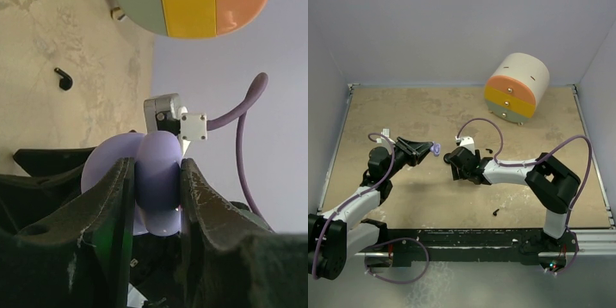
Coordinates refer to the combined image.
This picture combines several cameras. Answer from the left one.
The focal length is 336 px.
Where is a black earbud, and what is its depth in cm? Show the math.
Pixel: (63, 77)
Edges: (61, 70), (68, 90)
Span in pixels = sqrt((68 - 61)^2 + (90 - 70)^2) = 21 px
Real span ≈ 2.6 cm
Distance from the camera = focal length * real span / span in pixels = 336 * 2.6 / 21 = 41.6 cm
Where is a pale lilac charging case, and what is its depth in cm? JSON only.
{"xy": [158, 179], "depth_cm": 13.7}
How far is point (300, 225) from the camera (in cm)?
77.8
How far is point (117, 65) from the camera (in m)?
0.60
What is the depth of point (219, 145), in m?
0.82
